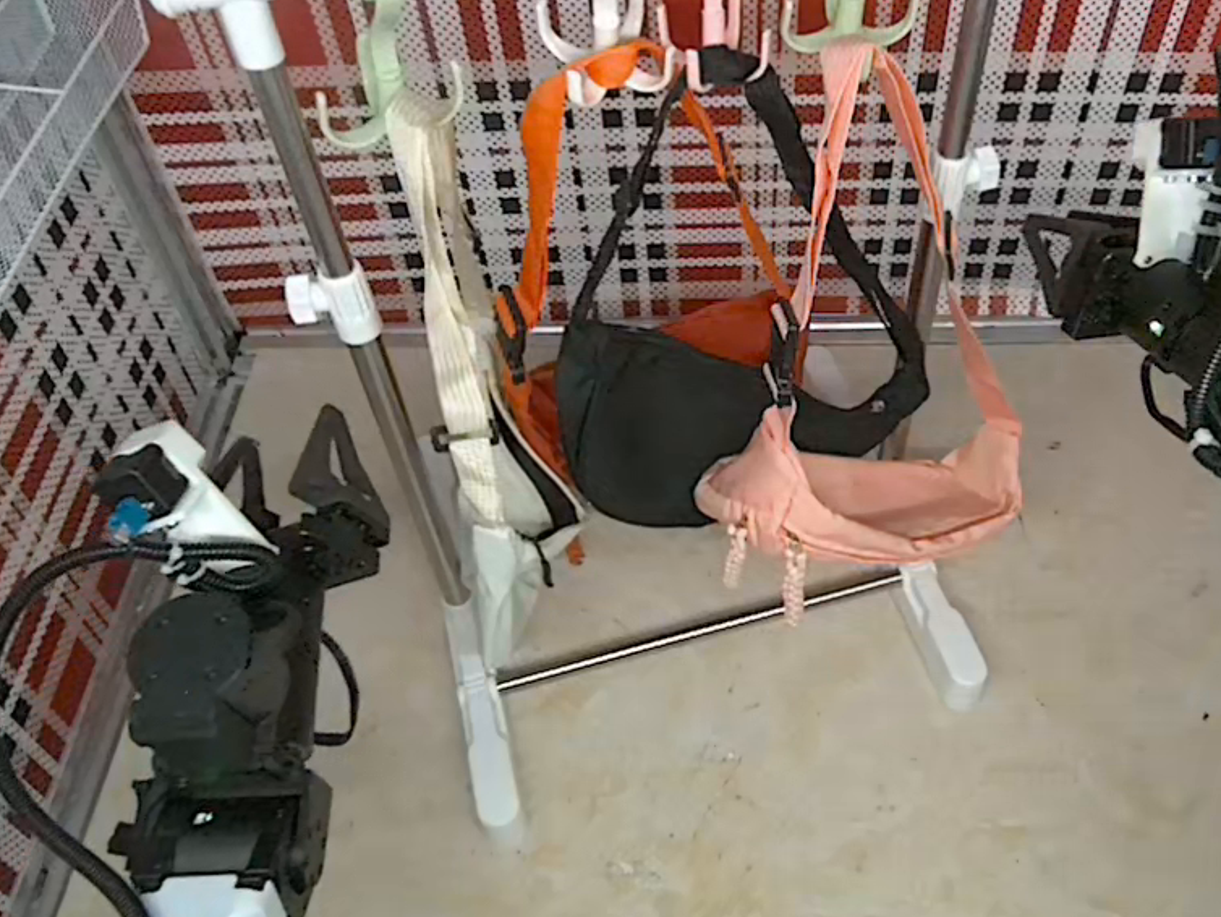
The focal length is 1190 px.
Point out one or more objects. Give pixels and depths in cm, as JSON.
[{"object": "orange fanny pack", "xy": [535, 381], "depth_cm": 83.4}, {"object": "black fanny pack", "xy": [645, 422], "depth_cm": 83.4}, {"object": "pink hook", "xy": [723, 25], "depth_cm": 65.0}, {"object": "white hook", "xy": [617, 7], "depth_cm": 64.6}]
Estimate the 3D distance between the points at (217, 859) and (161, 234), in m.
0.748
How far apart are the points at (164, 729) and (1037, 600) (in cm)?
72.8
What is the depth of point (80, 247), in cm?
103.5
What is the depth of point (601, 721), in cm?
96.1
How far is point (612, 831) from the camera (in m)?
0.902
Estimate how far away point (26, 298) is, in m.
0.955
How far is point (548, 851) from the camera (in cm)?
89.6
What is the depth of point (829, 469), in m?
0.940
